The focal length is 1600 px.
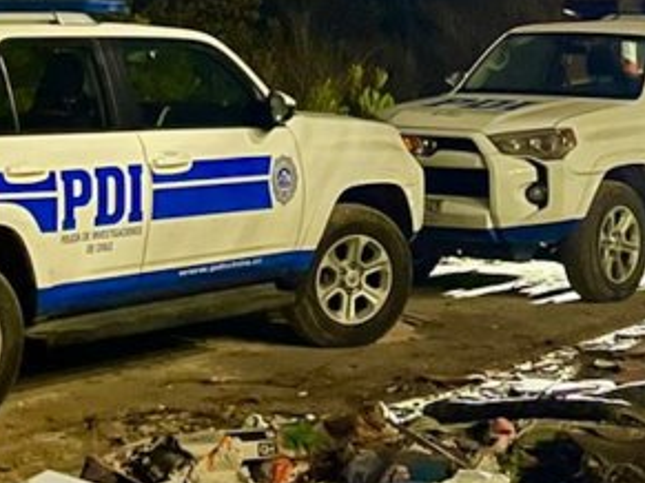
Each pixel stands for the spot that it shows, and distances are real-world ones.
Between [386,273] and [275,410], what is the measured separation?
1.75 meters

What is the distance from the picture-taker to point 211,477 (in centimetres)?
577

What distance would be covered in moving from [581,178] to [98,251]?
3.54 meters

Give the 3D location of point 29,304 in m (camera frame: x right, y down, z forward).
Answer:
(-1.33, 0.28, 7.54)

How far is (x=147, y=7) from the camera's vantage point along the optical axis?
20.0m

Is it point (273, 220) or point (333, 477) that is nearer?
point (333, 477)

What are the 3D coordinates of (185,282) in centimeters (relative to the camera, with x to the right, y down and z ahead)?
(-68, 20, 818)

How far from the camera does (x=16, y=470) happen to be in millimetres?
6750

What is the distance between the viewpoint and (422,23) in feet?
80.1

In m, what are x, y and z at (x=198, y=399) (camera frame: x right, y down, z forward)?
(-0.60, 0.77, 8.02)

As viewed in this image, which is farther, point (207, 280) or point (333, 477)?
point (207, 280)

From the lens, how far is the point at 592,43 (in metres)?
11.3

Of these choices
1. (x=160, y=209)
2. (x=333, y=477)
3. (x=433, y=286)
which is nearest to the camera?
(x=333, y=477)

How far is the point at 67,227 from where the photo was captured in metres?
7.55

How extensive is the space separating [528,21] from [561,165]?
12.3 m

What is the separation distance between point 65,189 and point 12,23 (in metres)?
0.86

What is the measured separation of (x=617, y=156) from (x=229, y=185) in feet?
9.97

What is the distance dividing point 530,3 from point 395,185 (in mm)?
13539

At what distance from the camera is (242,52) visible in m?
17.4

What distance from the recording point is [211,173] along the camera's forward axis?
324 inches

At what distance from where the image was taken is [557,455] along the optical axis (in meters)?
6.57

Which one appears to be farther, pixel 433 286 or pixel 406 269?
pixel 433 286

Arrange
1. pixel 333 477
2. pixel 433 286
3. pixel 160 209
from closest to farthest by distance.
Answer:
pixel 333 477, pixel 160 209, pixel 433 286
